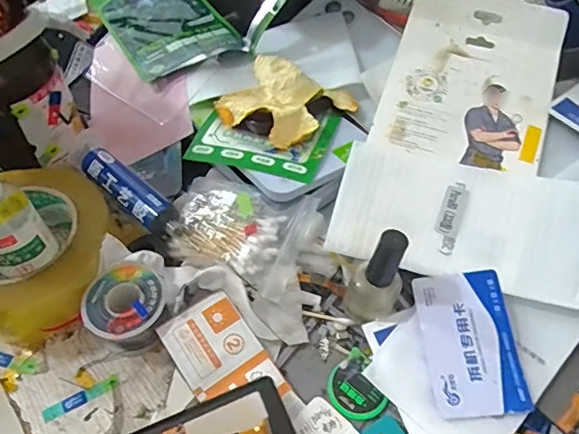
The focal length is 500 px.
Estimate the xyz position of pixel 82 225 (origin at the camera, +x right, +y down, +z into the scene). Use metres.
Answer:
(-0.142, 0.006, 0.342)

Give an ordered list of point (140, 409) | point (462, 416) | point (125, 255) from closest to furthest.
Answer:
point (462, 416) < point (140, 409) < point (125, 255)

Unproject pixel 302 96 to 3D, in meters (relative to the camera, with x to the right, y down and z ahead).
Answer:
(0.010, -0.096, 0.400)

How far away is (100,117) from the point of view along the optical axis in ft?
1.44

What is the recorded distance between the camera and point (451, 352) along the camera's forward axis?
302 mm

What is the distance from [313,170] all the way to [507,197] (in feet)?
0.43

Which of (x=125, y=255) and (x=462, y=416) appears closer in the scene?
(x=462, y=416)

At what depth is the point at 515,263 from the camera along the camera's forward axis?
319mm

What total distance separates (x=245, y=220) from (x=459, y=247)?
5.70 inches

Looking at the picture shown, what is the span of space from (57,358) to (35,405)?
0.03 meters

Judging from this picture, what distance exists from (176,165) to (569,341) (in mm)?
297

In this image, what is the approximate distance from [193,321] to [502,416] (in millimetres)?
193

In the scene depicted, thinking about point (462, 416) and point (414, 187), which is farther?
point (414, 187)

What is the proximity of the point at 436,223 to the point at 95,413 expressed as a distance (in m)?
0.25

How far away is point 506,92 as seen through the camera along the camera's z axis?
37.5 centimetres

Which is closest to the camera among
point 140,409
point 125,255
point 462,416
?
point 462,416

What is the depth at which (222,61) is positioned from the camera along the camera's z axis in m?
0.43

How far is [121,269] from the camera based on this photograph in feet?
1.10

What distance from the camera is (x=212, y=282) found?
0.34 meters

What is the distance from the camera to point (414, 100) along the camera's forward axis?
37.8 cm

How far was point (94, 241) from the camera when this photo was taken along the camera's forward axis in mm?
338

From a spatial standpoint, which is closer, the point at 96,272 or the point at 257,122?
the point at 96,272

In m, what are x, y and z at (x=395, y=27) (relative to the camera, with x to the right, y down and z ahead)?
(0.088, -0.158, 0.417)
